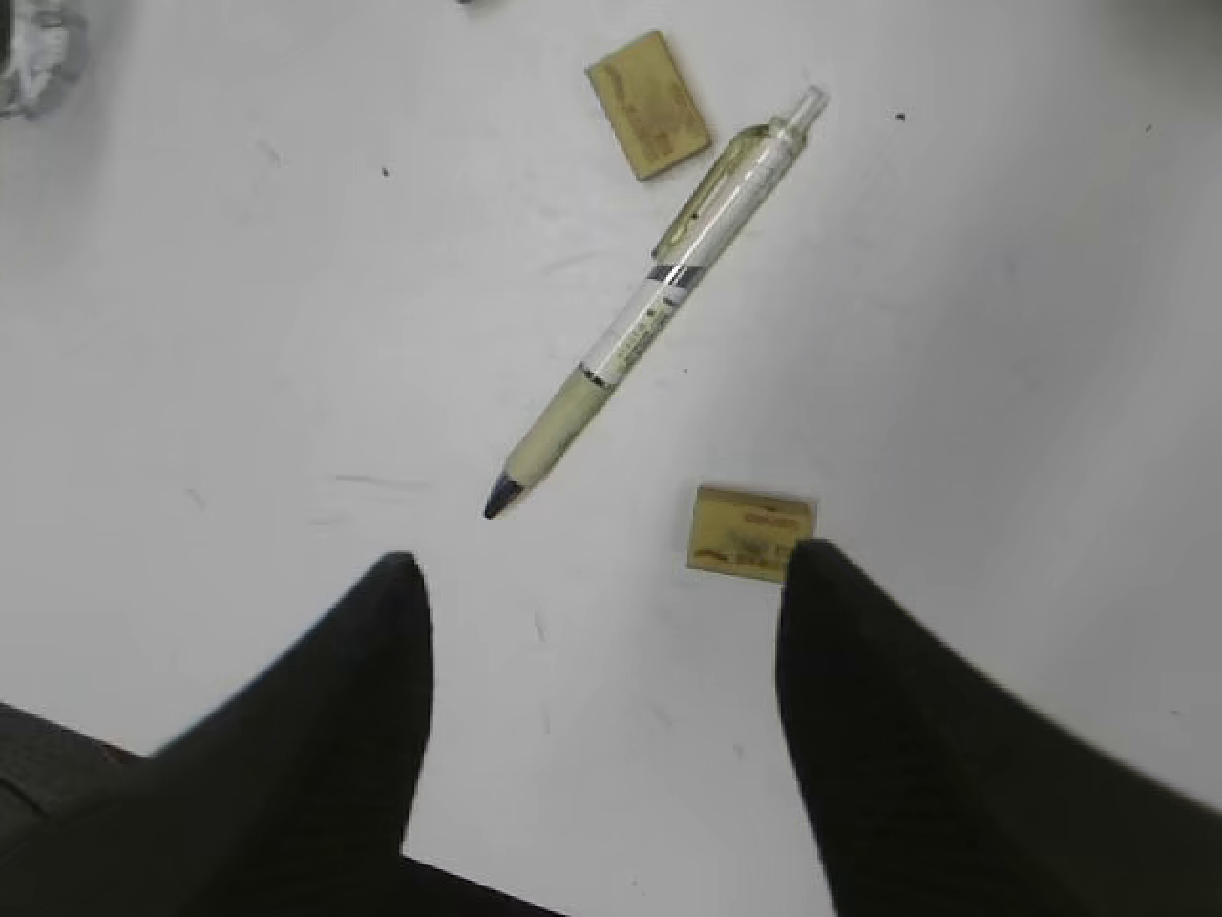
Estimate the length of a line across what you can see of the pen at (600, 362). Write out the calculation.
True span ≈ 14.6 cm
Edge pixels: (485, 513), (813, 86)
Apparent span = sqrt((813 - 485)^2 + (513 - 86)^2) = 538 px
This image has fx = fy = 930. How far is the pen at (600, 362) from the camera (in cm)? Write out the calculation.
Distance = focal length * true span / apparent span = 930 * 14.6 / 538 = 25.2 cm
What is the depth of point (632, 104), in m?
0.23
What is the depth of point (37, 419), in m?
0.29
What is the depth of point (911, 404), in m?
0.25
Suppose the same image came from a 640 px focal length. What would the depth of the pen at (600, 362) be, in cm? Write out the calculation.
Distance = focal length * true span / apparent span = 640 * 14.6 / 538 = 17.4 cm
